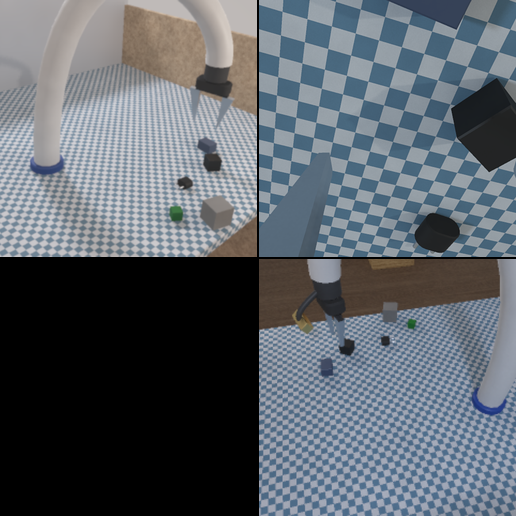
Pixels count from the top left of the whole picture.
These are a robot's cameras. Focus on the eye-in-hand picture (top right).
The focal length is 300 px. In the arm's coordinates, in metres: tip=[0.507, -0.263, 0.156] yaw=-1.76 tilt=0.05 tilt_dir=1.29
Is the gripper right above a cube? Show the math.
Cube: at (493, 126)
Going straight down, the gripper lands at: (418, 50)
Gap right in the picture ≈ 0.046 m
Gap up in the picture ≈ -0.032 m
Picture right, in the arm's axes = (cos(yaw), sin(yaw)) = (cos(-1.76), sin(-1.76)) = (-0.188, -0.982)
Picture up, in the arm's axes = (-sin(yaw), cos(yaw)) = (0.982, -0.188)
Move = gap right × picture right + gap up × picture up = 0.046 × (-0.188, -0.982) + (-0.032) × (0.982, -0.188) = (-0.040, -0.039) m
Goal = tip + move = (0.507, -0.263) + (-0.040, -0.039) = (0.467, -0.302) m
Distance to move = √((-0.040)² + (-0.039)²) = 0.056 m
Lined up (within 0.02 m)? 0.056 ≥ 0.02, so no
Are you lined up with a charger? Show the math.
Charger: at (436, 233)
Going straight down, the gripper lands at: (418, 50)
Gap right in the picture ≈ 0.022 m
Gap up in the picture ≈ -0.158 m
Picture right, in the arm's axes = (cos(yaw), sin(yaw)) = (cos(-1.76), sin(-1.76)) = (-0.188, -0.982)
Picture up, in the arm's axes = (-sin(yaw), cos(yaw)) = (0.982, -0.188)
Move = gap right × picture right + gap up × picture up = 0.022 × (-0.188, -0.982) + (-0.158) × (0.982, -0.188) = (-0.159, 0.008) m
Goal = tip + move = (0.507, -0.263) + (-0.159, 0.008) = (0.348, -0.255) m
Distance to move = √((-0.159)² + 0.008²) = 0.159 m
Lined up (within 0.02 m)? 0.159 ≥ 0.02, so no
